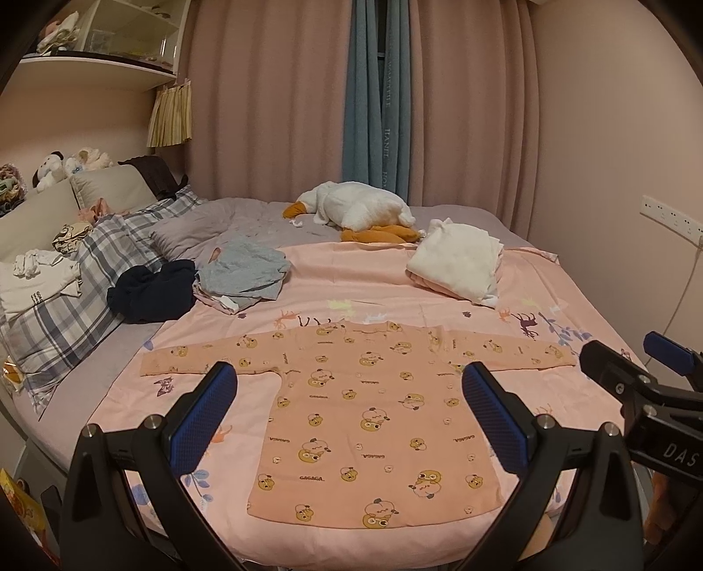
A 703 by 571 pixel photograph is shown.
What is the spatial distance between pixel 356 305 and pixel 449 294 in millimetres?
278

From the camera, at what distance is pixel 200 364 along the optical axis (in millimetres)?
501

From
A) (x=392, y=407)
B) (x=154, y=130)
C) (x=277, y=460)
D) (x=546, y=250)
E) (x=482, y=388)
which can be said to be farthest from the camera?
(x=546, y=250)

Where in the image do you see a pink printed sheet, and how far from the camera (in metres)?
[352, 290], 0.802 metres

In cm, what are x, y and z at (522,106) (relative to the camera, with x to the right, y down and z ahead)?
(108.7, -115.2, 116.8)

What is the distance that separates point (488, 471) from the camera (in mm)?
297

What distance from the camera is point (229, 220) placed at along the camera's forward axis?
119.6cm

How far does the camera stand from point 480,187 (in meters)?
1.467

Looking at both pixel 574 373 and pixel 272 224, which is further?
pixel 272 224

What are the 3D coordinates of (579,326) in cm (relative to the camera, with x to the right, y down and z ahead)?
(69.4, 11.9, 60.0)

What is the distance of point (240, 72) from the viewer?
1.102m

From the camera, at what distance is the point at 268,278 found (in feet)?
2.528

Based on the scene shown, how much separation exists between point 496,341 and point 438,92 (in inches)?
55.15

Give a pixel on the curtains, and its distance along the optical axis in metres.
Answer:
[273, 101], 1.232 metres

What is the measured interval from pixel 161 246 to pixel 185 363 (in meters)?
0.547

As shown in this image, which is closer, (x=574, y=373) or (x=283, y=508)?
(x=283, y=508)

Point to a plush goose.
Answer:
(356, 209)

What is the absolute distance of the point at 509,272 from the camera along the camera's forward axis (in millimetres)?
824

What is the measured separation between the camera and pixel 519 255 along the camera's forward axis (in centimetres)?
90.8

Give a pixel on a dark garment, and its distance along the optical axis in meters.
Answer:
[150,292], 0.612 meters

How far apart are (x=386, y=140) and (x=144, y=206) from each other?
1.319 meters
